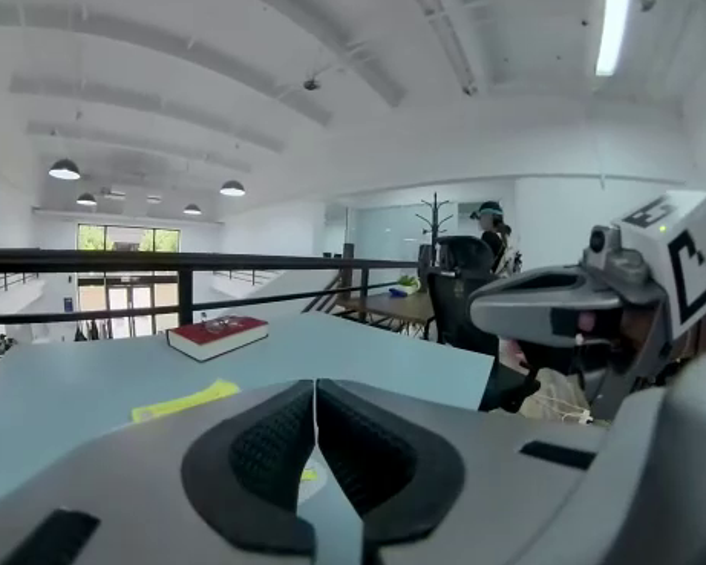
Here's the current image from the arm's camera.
(1) How far are the spot at pixel (403, 137) and the yellow-green book at (181, 401) from each other? (in cm) Just the number.
Solution: 414
(2) Between the spot at pixel (259, 94) and the red book at (216, 336), what's the distance? (in cm) Just the number.
Solution: 413
(3) From the camera's point of view, which is nearer: the yellow-green book at (181, 401) or the red book at (216, 336)?
Solution: yellow-green book
